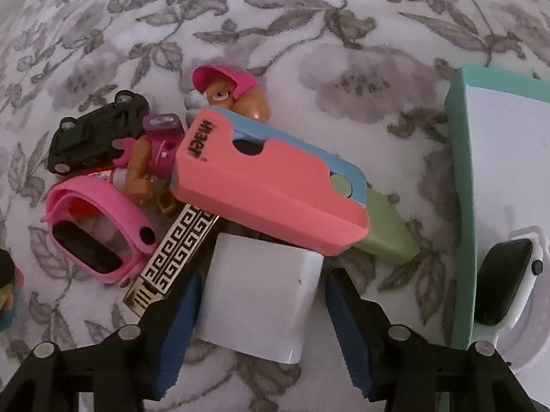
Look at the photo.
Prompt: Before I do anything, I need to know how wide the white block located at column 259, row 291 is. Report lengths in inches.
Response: Approximately 1.6in.

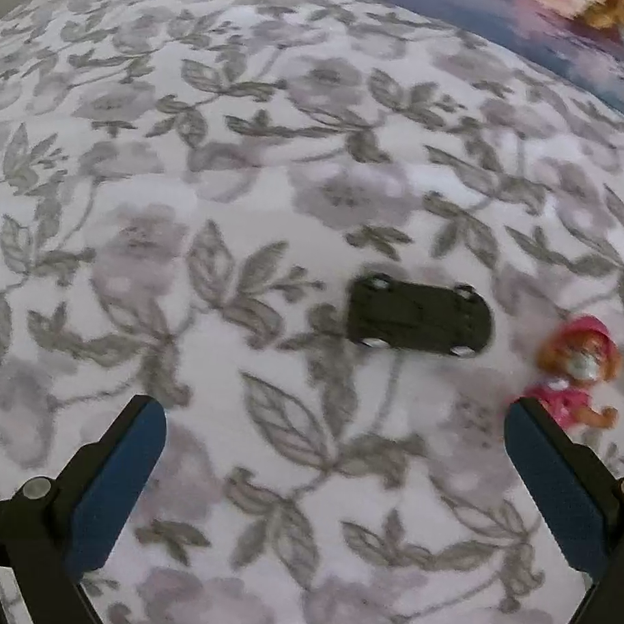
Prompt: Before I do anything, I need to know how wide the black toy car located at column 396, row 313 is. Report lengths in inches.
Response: Approximately 1.3in.

